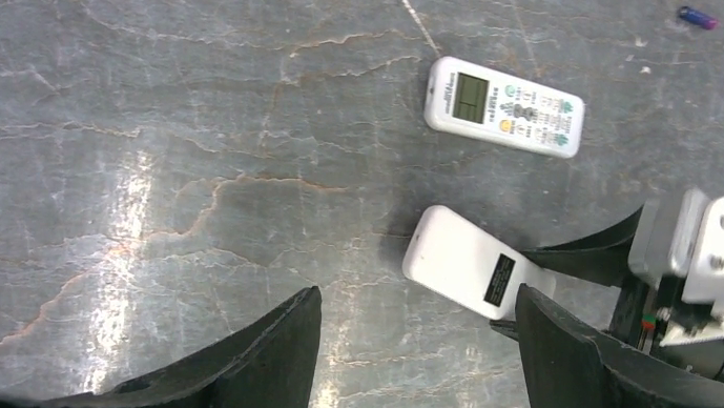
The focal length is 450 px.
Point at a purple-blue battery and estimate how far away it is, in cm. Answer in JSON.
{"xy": [688, 14], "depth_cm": 41.6}
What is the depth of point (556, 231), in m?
0.386
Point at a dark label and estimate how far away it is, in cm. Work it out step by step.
Location: (502, 270)
Edge pixels: (491, 303), (508, 257)
Size in the image = sqrt((508 - 491)**2 + (303 - 257)**2) = 49 px
True size ~ 3.5 cm
Distance from the camera = focal length * true size / size in the image = 450 * 3.5 / 49 = 32.1 cm
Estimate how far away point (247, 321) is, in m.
0.289
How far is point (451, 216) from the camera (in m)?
0.312
